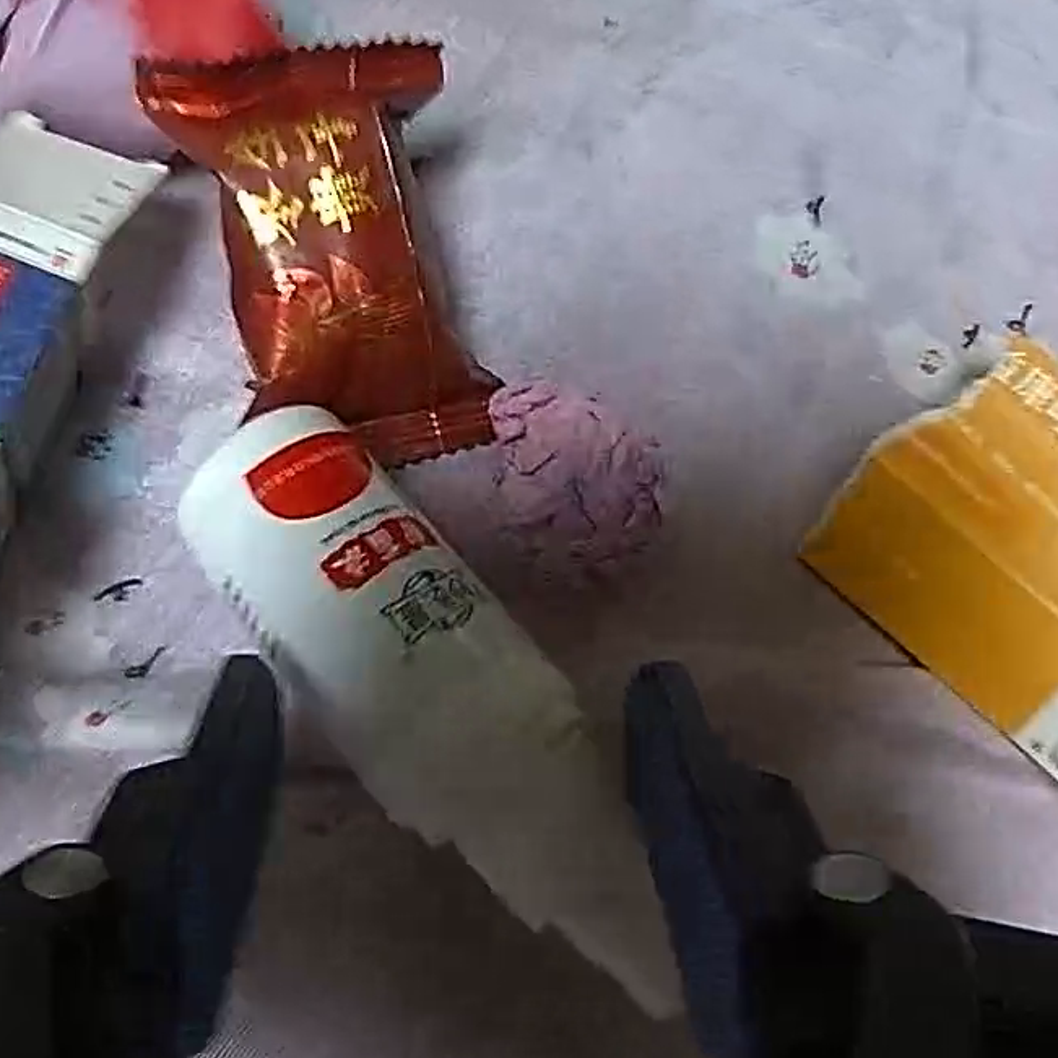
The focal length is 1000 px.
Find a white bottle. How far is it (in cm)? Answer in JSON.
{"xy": [434, 694], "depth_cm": 11.5}
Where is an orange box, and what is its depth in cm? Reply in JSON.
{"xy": [1003, 533], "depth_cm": 13.0}
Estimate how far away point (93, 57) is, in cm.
16.7
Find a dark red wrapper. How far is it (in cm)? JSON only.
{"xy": [345, 327], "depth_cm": 15.0}
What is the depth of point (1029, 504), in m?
0.133
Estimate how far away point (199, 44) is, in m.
0.159
